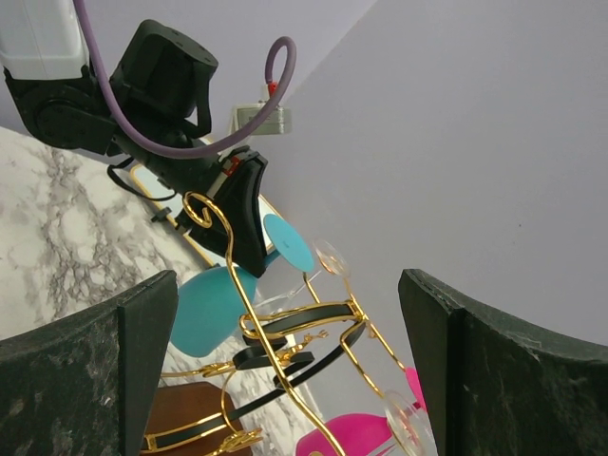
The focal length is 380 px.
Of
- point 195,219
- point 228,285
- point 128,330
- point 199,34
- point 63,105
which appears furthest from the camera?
point 199,34

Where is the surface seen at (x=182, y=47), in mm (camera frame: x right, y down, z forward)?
(-103, -152, 311)

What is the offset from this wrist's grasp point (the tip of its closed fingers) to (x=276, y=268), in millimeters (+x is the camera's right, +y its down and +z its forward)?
(-59, 69, 703)

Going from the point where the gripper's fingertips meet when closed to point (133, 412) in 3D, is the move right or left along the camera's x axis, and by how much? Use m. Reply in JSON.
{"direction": "left", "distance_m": 0.043}

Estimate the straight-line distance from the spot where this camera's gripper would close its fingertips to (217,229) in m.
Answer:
0.237

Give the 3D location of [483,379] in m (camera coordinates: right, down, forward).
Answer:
(0.040, 0.033, 0.083)

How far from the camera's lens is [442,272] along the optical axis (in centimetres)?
66.6

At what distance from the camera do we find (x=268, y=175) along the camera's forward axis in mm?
911

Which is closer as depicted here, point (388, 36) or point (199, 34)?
point (199, 34)

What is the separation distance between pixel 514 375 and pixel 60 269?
55.7 cm

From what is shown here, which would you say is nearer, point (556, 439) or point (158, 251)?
point (556, 439)

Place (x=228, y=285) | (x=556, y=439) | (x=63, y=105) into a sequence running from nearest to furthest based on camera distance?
(x=556, y=439)
(x=63, y=105)
(x=228, y=285)

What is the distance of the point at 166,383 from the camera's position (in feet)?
1.623

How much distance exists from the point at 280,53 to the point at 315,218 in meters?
0.365

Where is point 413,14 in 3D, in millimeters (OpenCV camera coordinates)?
(228, -453, 781)

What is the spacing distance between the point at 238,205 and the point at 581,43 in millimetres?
641

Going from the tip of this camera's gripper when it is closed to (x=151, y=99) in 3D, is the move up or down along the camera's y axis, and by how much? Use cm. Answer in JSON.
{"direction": "up", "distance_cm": 13.0}

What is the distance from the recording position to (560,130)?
0.605 metres

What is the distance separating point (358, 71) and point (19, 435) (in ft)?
2.854

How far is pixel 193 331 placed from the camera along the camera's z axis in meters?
0.391

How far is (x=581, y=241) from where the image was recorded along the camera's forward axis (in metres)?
0.566

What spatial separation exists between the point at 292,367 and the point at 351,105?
0.621 m

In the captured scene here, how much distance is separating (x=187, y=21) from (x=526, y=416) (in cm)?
75.1

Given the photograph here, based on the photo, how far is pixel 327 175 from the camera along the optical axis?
82.5 centimetres

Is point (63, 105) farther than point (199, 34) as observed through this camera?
No

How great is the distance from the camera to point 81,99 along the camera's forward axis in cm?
29.8

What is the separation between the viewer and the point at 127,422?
0.104 m
